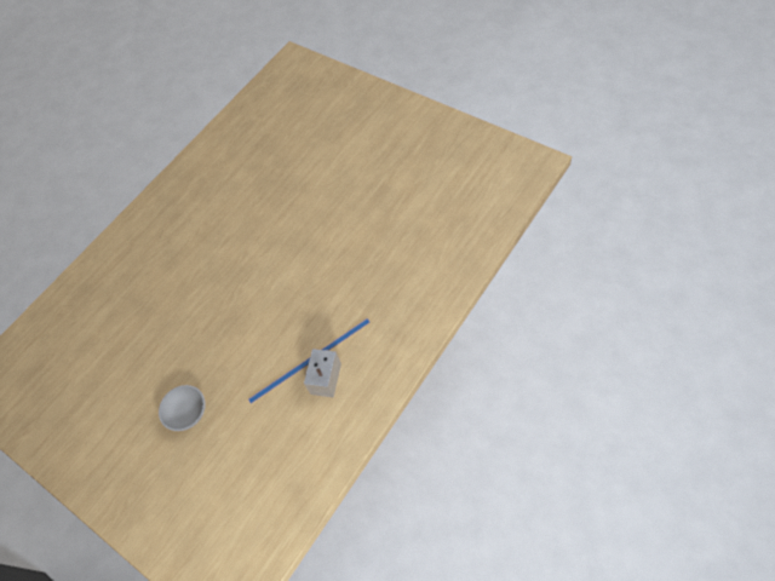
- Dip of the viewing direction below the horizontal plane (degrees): 60 degrees
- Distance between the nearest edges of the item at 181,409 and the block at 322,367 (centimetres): 17.6 cm
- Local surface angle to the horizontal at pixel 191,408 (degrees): 2 degrees
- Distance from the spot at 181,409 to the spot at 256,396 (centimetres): 13.2 cm
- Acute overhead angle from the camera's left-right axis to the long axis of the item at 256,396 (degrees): 35 degrees
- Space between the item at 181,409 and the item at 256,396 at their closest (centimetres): 7.1 cm
